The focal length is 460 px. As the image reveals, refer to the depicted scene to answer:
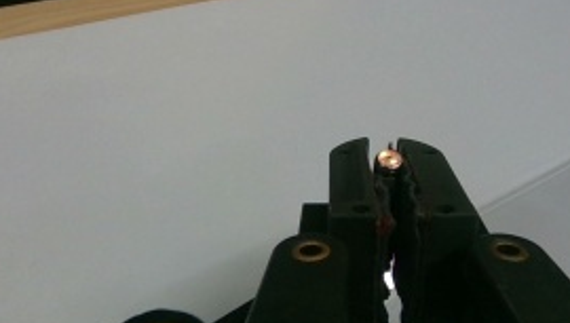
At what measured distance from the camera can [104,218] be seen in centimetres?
17.0

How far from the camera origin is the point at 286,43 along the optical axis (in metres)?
0.254

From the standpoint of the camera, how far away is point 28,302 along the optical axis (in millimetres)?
148

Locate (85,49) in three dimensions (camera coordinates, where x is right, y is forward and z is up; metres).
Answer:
(-0.101, 0.248, 0.057)

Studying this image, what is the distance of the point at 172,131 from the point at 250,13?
11.0 centimetres

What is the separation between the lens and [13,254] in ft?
0.527

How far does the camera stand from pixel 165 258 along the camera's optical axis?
0.518 ft

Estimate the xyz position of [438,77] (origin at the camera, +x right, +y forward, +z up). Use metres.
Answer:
(0.080, 0.232, 0.044)

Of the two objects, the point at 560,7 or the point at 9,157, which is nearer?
the point at 9,157

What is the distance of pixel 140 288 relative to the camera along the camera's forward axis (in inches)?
5.93

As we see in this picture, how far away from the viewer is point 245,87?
22.6cm

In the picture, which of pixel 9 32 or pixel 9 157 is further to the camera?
pixel 9 32

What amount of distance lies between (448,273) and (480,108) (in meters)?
0.163

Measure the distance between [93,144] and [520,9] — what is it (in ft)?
0.881

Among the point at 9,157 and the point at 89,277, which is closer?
the point at 89,277

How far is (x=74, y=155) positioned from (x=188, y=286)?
80 mm

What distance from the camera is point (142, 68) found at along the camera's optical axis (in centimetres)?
23.7

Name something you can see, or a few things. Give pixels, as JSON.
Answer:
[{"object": "small metal pin", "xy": [389, 161]}]
